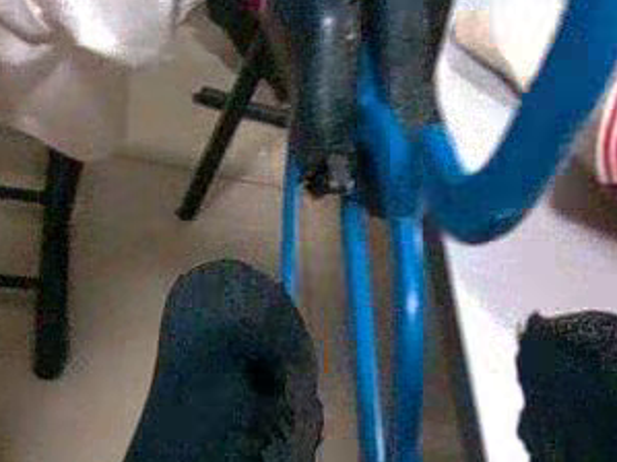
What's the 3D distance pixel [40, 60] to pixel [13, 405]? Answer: 417 mm
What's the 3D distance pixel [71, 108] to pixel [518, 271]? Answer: 592 mm
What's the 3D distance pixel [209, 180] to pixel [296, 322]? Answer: 1095 mm
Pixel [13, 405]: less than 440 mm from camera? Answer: no
